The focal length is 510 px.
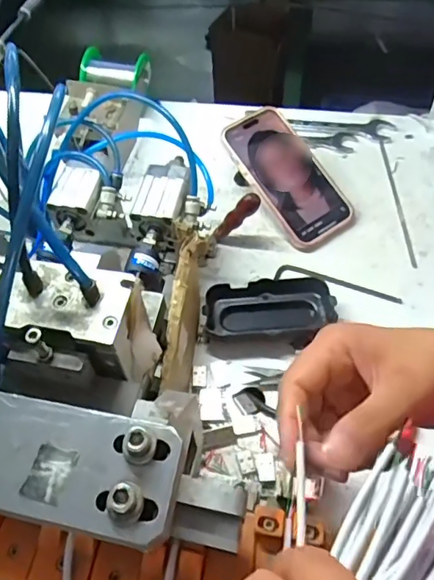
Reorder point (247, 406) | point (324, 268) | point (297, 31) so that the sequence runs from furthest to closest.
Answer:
point (297, 31), point (324, 268), point (247, 406)

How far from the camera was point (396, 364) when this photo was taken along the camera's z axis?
266mm

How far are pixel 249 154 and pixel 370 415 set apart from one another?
333mm

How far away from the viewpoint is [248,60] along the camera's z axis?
1.576m

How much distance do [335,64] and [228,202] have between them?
3.900ft

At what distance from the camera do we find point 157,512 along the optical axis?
0.188m

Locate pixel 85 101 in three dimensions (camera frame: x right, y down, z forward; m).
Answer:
(-0.147, -0.211, 0.539)

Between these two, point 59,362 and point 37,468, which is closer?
point 37,468

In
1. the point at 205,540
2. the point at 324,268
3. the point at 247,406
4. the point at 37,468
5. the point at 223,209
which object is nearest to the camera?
the point at 37,468

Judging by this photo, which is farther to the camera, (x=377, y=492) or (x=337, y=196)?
(x=337, y=196)

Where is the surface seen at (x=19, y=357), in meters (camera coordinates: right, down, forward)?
(-0.100, 0.034, 0.258)

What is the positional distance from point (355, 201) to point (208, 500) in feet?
1.250

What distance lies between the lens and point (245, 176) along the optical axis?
51.2cm

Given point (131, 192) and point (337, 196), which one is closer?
point (337, 196)

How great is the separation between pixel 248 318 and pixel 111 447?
274 millimetres

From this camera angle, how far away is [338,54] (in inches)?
56.17

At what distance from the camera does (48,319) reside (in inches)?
10.14

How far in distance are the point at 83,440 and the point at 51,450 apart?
0.041ft

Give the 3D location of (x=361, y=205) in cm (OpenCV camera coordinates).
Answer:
(15.0, -8.9, 52.8)

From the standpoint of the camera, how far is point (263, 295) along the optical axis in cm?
46.7

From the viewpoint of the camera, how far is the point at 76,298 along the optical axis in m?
0.263

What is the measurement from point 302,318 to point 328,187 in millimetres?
148

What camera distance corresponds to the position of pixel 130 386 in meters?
0.274
